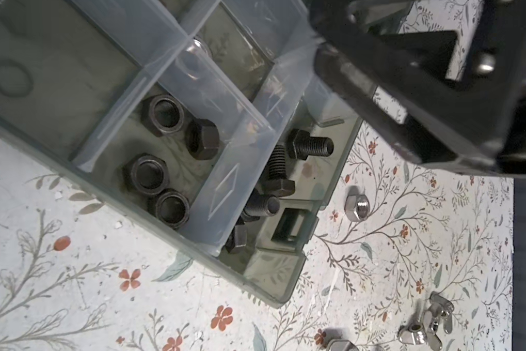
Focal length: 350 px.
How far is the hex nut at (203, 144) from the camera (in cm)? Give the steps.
True size ≈ 2.2 cm
Edges: (203, 119), (203, 159)
Size in the image = 159 - 119 = 40 px
Distance from the camera = focal length · true size / size in the image = 350 · 2.2 / 40 = 19.3 cm
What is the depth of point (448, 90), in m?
0.120
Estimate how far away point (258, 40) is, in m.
0.248
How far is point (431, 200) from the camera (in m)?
0.455
